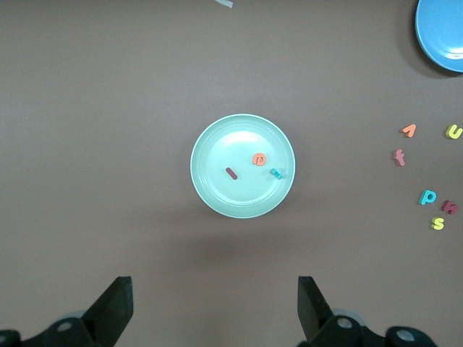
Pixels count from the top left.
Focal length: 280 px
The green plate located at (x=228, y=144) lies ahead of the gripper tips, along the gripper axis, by 38.5 centimeters.
